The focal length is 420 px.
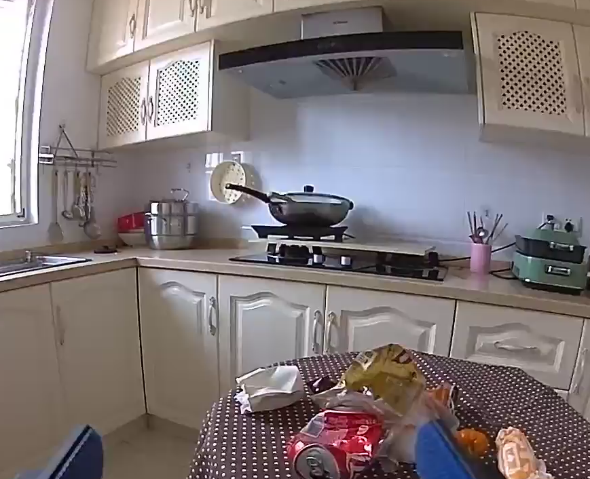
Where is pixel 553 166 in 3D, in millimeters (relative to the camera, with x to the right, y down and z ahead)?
(1039, -337, 1449)

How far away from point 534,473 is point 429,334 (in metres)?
0.866

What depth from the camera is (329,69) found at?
1501 millimetres

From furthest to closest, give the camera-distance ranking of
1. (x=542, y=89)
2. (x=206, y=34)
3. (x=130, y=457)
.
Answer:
(x=206, y=34)
(x=130, y=457)
(x=542, y=89)

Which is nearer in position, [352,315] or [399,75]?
[352,315]

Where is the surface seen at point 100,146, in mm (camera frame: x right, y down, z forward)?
(-1016, -531, 2045)

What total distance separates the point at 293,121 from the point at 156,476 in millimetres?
1629

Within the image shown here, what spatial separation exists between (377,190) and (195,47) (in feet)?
3.429

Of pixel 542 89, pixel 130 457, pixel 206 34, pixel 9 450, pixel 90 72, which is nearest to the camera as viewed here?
pixel 9 450

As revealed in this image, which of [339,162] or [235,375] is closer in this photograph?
[235,375]

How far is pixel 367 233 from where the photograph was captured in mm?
1786

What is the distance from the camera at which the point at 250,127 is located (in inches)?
79.05

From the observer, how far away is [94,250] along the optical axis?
6.298 feet

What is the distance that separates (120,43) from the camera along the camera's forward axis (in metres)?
1.809

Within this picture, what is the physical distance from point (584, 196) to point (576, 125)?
1.230 feet

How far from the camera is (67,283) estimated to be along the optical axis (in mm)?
1292

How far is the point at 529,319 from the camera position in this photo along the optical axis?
40.98 inches

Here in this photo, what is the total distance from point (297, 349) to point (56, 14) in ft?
6.619

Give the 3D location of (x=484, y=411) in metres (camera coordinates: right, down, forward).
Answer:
(0.283, 0.237, 0.530)

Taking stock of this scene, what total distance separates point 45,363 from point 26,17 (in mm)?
1802

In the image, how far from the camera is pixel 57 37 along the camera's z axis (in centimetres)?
172.9

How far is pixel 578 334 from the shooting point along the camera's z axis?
3.198 feet

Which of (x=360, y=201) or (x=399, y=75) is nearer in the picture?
(x=399, y=75)
